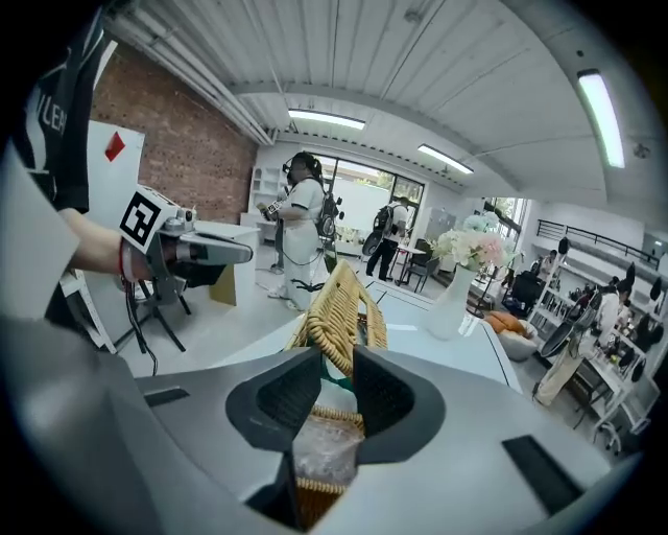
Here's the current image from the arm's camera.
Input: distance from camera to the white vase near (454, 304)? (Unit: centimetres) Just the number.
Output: 34.9
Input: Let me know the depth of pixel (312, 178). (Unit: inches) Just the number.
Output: 49.0
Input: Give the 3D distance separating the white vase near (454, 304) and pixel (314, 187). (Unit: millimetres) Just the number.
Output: 1240
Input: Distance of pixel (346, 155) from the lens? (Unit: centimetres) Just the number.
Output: 349.7
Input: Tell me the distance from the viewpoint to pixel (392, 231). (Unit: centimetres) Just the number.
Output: 232.5
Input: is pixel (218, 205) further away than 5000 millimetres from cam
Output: no
